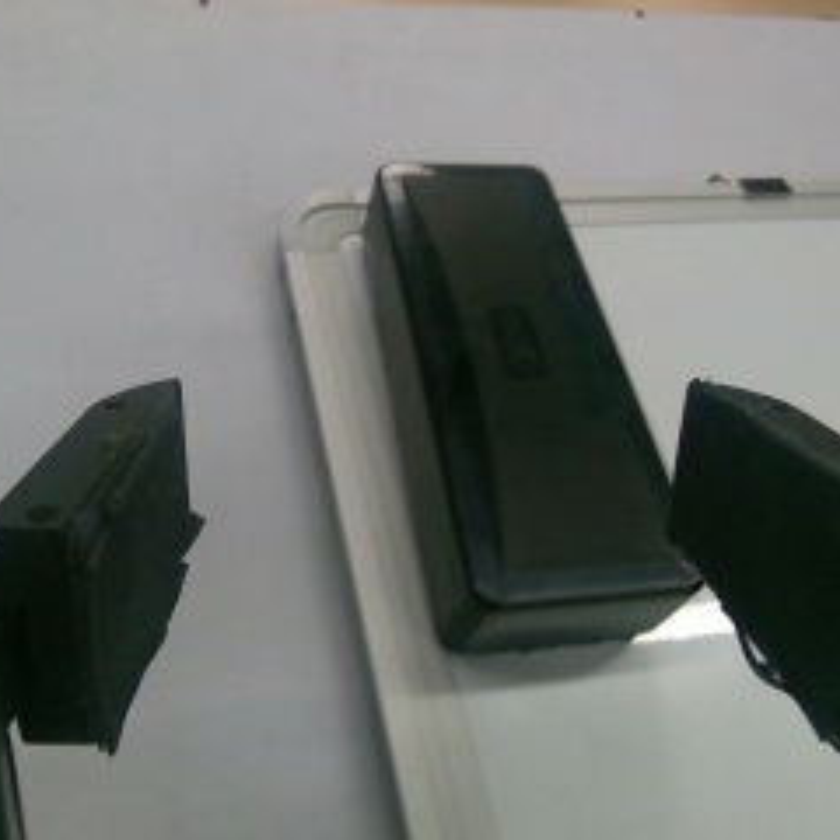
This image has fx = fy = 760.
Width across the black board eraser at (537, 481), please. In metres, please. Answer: 0.057
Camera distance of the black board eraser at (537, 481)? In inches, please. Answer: 6.5
